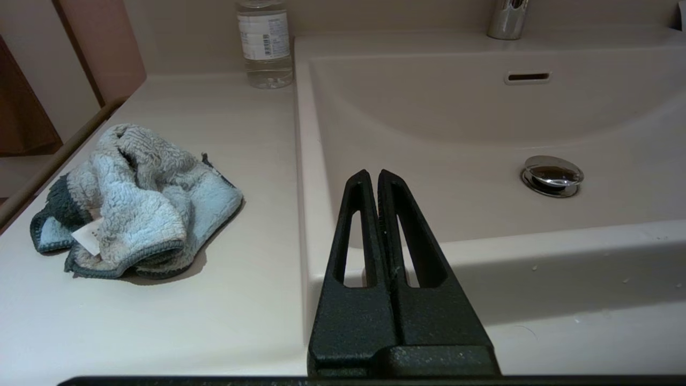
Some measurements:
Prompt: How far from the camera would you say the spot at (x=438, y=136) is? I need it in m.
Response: 0.464 m.

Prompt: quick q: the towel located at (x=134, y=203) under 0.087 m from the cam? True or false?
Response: False.

